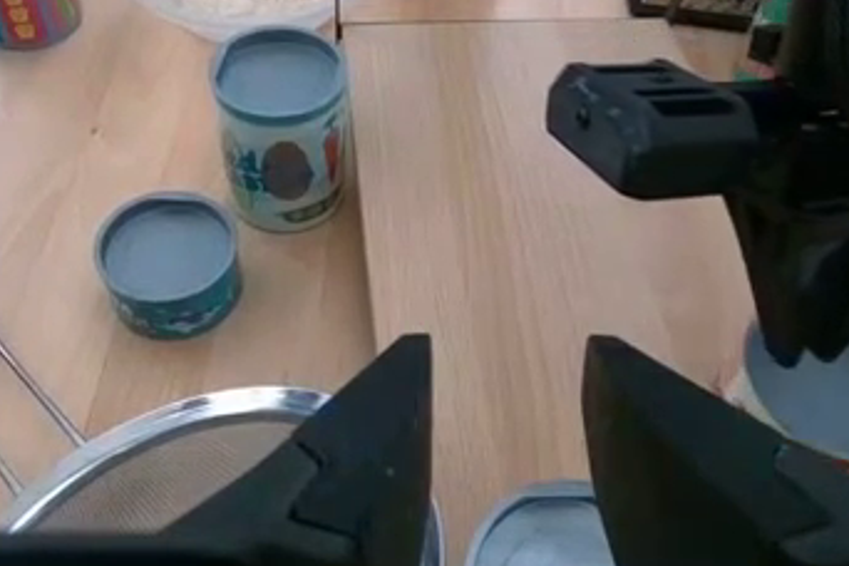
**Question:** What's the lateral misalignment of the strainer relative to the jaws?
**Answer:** Looks like 12.3 cm to the left.

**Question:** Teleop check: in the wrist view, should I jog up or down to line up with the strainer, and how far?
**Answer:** It's 13.6 cm down.

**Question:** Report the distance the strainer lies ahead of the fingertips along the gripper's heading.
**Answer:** 16.9 cm ahead.

